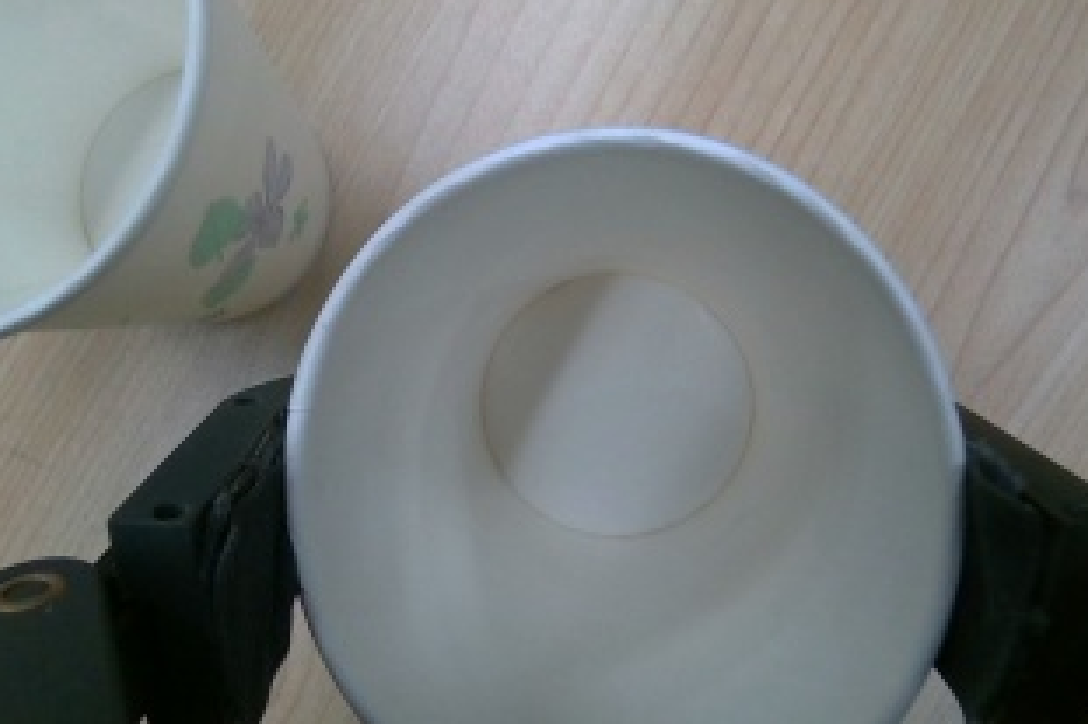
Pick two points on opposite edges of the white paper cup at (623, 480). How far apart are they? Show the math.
True size ≈ 7.1 cm
Edges: (288, 480), (960, 480)
Size in the image = 960 - 288 = 672 px
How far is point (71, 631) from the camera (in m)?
0.061
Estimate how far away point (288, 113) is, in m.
0.125
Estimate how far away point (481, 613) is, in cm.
10.4
